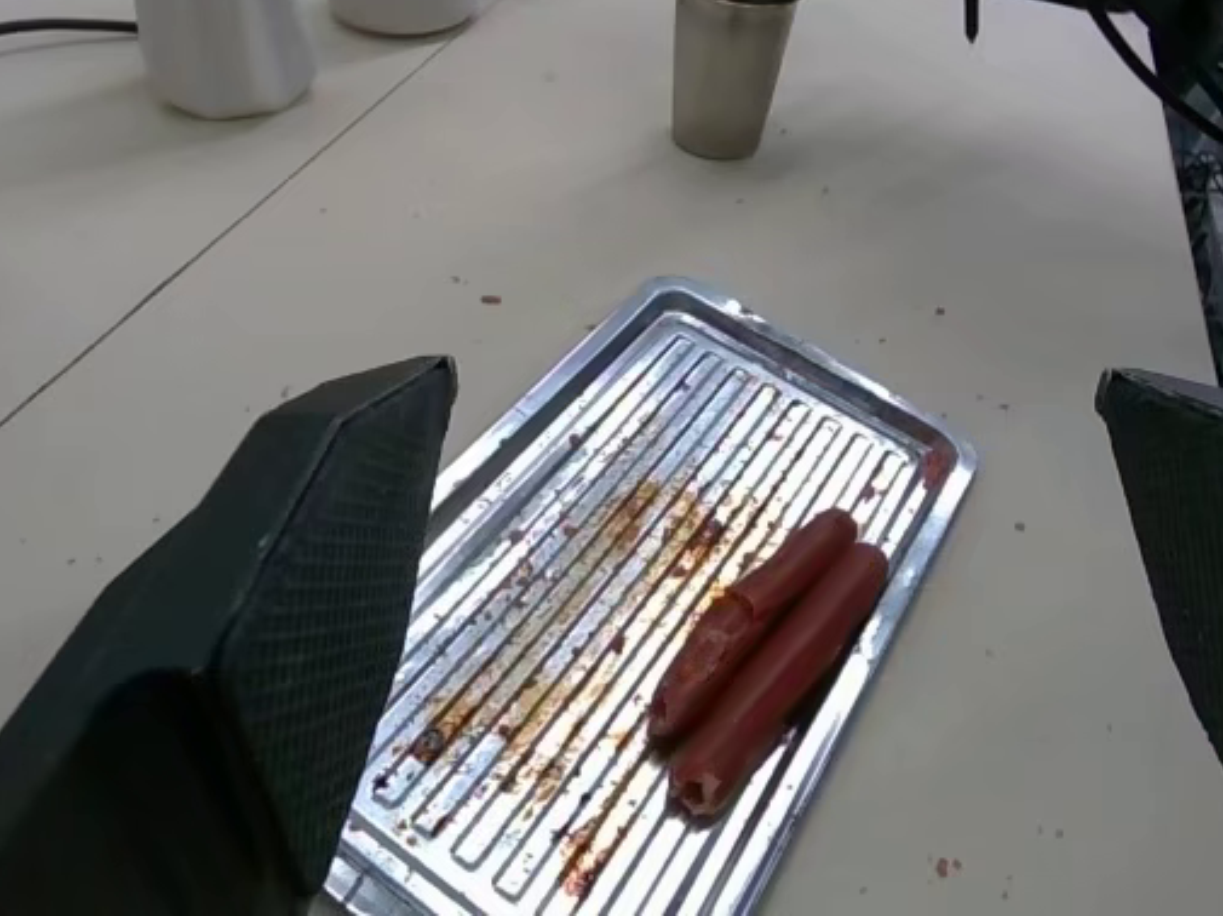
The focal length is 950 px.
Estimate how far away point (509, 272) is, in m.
0.389
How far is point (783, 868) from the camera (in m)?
0.220
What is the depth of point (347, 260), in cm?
38.6
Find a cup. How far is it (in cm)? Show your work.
Position in the image: (732, 37)
Endpoints: (675, 41), (777, 71)
Size in the image = √((777 - 675)² + (71 - 41)²) = 106 px
Actual size ≈ 5.0 cm
Distance = focal length × actual size / size in the image = 950 × 5.0 / 106 = 44.8 cm
